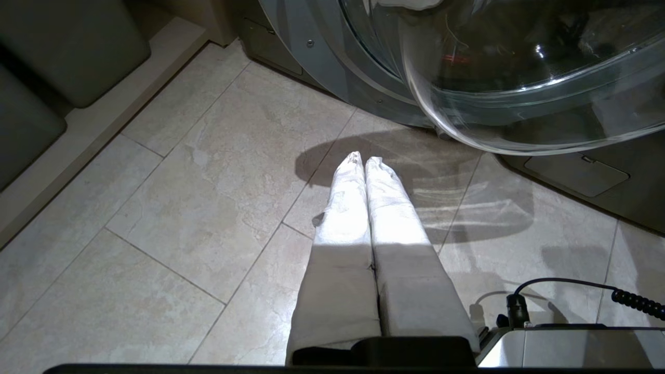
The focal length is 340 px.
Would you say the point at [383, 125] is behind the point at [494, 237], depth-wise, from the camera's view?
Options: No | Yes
Yes
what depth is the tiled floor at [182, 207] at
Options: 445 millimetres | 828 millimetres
828 millimetres
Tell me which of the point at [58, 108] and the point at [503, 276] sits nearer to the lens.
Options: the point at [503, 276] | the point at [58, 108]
the point at [503, 276]
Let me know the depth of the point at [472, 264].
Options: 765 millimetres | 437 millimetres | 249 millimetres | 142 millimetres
765 millimetres
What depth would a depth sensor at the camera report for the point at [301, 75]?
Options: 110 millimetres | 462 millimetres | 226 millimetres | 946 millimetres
946 millimetres
